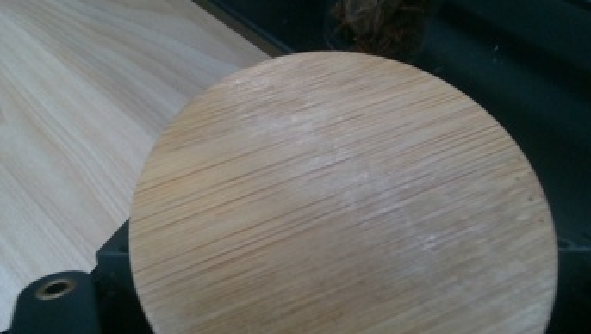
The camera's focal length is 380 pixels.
Seen from the camera, pixel (2, 302) lies at a depth of sixteen centimetres.
From where the picture was taken, pixel (38, 52) is about twenty-four centimetres away.
The z-distance from the camera to pixel (80, 252) is seventeen centimetres.
Taking depth into account, pixel (157, 74) and pixel (526, 7) are twenty-six centimetres apart.
